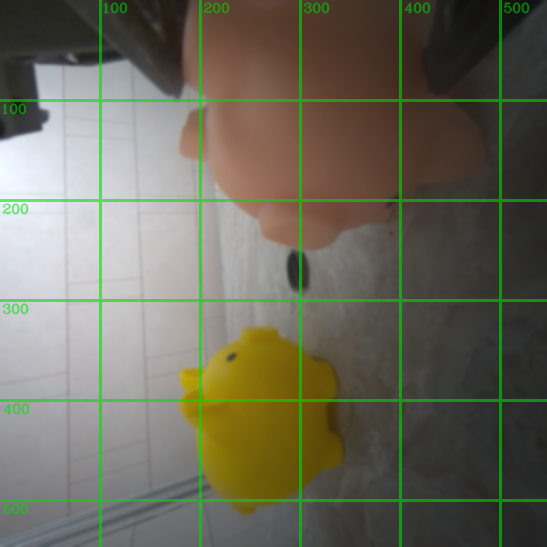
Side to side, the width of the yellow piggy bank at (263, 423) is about 4.2 in.
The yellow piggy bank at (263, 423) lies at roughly 8.2 in from the camera.
